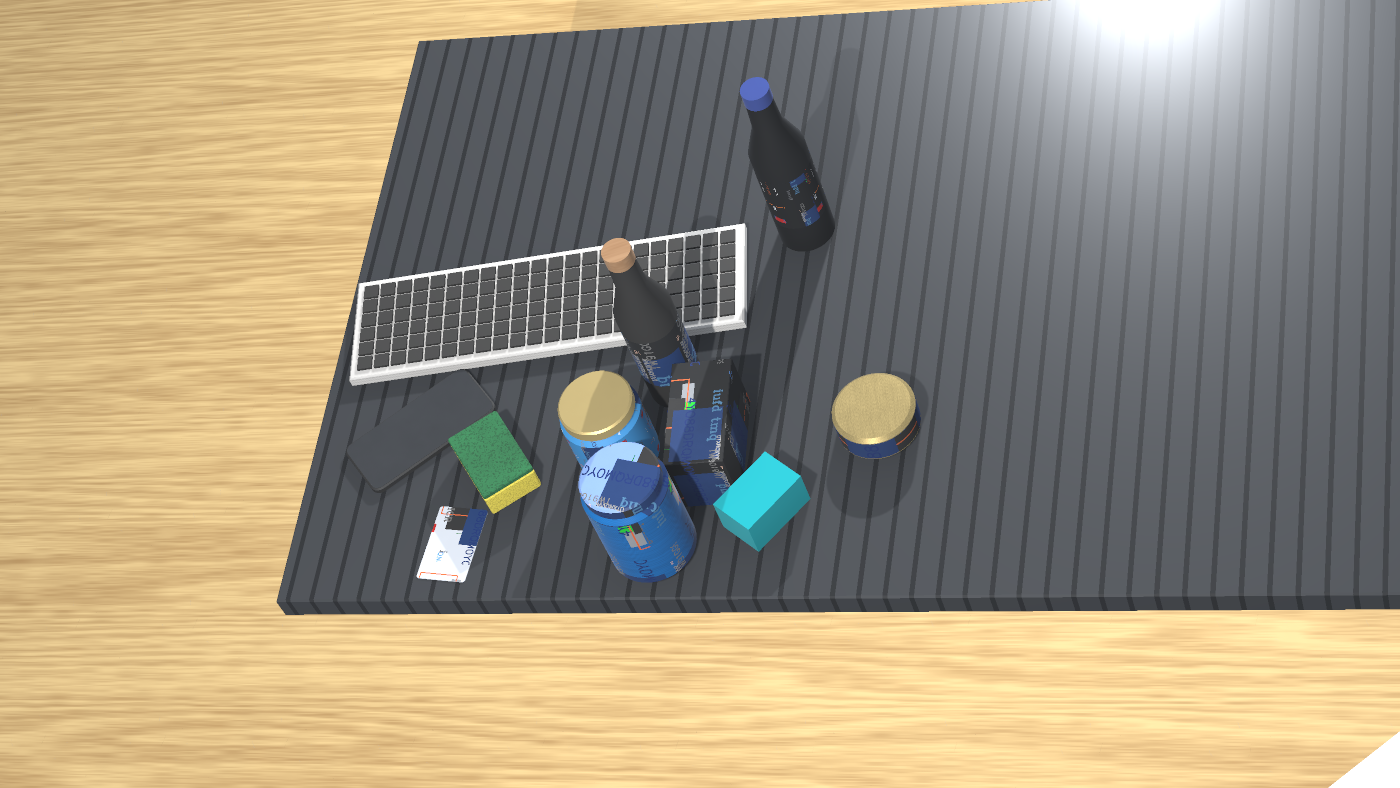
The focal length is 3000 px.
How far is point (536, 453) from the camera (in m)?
3.087
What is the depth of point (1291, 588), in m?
2.770
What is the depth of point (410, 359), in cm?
318.1
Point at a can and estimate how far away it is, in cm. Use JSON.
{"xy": [876, 415], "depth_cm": 296.0}
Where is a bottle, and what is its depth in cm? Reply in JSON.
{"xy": [646, 320], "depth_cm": 295.8}
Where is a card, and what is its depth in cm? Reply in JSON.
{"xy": [452, 544], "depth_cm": 304.8}
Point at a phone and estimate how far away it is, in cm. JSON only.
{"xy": [419, 430], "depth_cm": 313.4}
